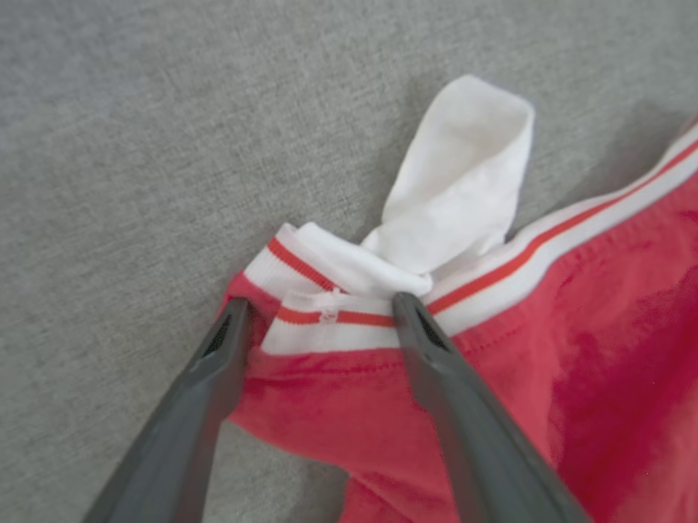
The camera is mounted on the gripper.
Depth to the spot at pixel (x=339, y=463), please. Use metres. ~0.102 m
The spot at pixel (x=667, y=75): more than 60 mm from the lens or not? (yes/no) yes
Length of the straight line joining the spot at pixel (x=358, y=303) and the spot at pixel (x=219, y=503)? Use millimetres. ~78 mm
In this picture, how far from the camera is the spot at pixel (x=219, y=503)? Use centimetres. ~11.1 cm
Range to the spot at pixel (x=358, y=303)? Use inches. ~4.0 in
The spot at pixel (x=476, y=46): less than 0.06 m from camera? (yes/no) no
